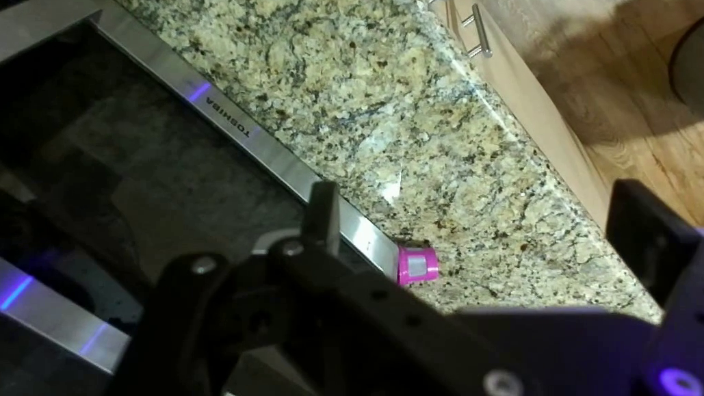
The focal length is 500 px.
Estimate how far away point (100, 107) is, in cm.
37.8
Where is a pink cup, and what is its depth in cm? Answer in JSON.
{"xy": [419, 265], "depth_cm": 57.6}
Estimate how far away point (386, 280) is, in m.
0.10
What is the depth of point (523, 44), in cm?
135.9
